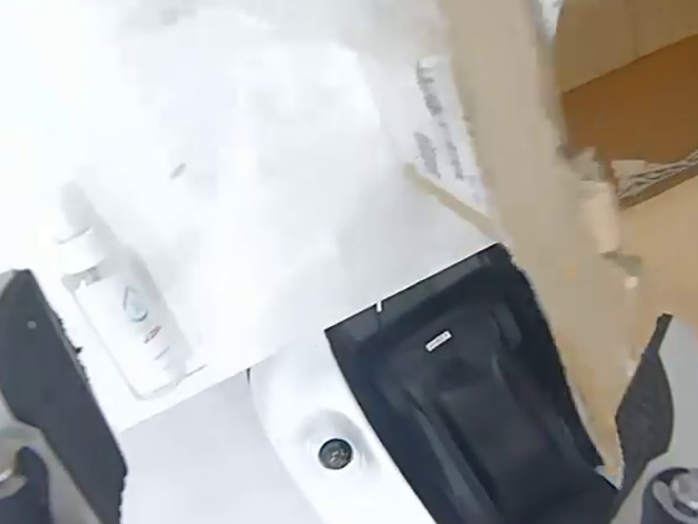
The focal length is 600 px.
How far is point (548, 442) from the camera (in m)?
0.87
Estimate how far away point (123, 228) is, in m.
0.38
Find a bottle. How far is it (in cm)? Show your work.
Position in the image: (113, 293)
Opposite edges: (58, 201), (169, 386)
Apparent size = √((169 - 58)² + (386 - 201)²) = 216 px
Real size ≈ 13.3 cm
Depth = focal length × real size / apparent size = 600 × 13.3 / 216 = 36.9 cm
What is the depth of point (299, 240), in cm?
40.9
